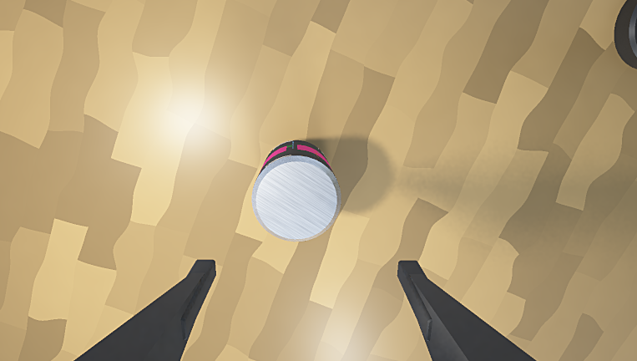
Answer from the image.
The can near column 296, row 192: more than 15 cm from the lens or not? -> yes
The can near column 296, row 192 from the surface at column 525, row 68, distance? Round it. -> 29 cm
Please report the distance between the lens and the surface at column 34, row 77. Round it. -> 35 cm
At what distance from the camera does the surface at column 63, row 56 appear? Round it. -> 34 cm
